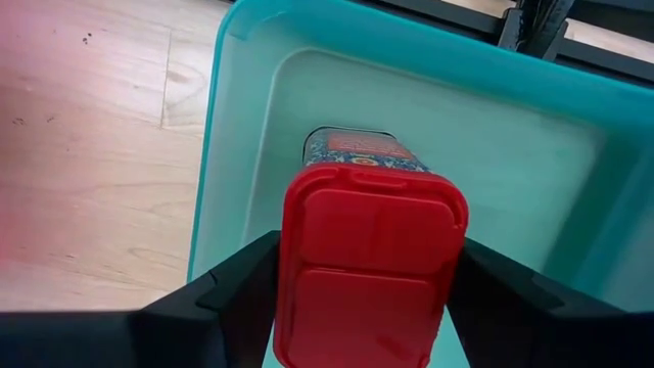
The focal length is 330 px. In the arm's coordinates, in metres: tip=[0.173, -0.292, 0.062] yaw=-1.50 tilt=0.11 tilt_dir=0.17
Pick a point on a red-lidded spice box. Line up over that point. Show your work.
Red-lidded spice box: at (365, 268)
Where the gripper would land: (361, 241)
Error right in the image ≈ -0.001 m
Error up in the image ≈ 0.002 m
Image right, in the arm's axes = (cos(yaw), sin(yaw)) = (cos(-1.50), sin(-1.50)) = (0.071, -0.997)
Image up, in the arm's axes = (-sin(yaw), cos(yaw)) = (0.997, 0.071)
Move = error right × image right + error up × image up = -0.001 × (0.071, -0.997) + 0.002 × (0.997, 0.071) = (0.002, 0.001) m
Goal = tip + move = (0.173, -0.292) + (0.002, 0.001) = (0.175, -0.291) m
Distance to move = √(0.002² + 0.001²) = 0.002 m
Lined up already (within 0.02 m)? 0.002 < 0.02, so yes
